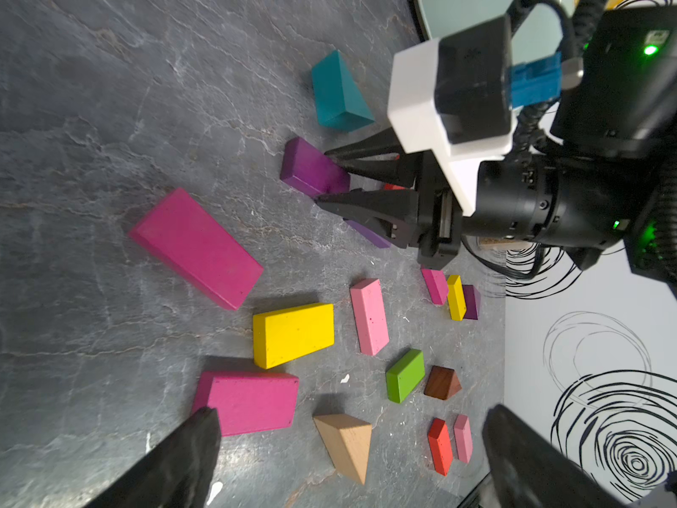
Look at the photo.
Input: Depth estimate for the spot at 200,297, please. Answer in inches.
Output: 6.3 inches
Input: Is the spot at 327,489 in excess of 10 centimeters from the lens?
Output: Yes
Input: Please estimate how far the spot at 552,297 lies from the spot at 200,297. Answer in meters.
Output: 0.850 meters
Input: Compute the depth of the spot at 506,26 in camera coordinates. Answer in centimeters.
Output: 9.7 centimeters
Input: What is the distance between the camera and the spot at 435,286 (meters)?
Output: 0.368 meters
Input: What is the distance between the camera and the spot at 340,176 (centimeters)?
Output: 22.9 centimeters
